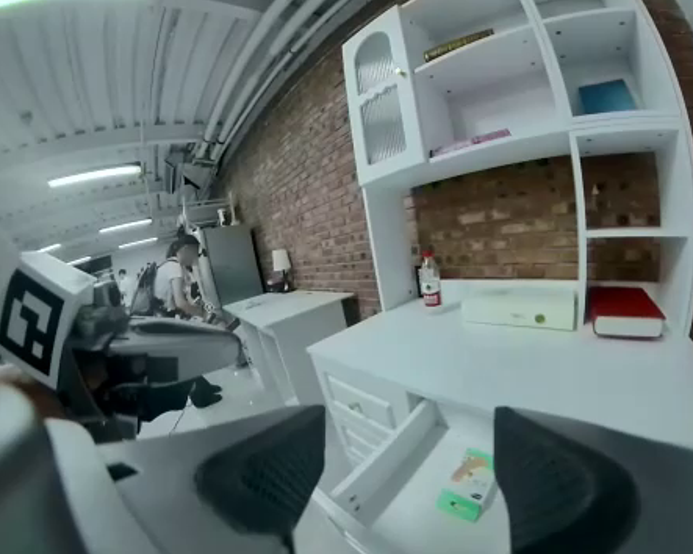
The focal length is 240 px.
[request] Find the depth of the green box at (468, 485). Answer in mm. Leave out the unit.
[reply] 264
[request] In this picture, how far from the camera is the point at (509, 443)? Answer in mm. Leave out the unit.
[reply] 60
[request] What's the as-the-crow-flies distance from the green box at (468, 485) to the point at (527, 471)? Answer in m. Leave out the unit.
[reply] 0.373
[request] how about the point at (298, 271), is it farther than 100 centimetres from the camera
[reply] yes
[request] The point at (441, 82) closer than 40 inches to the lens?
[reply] yes
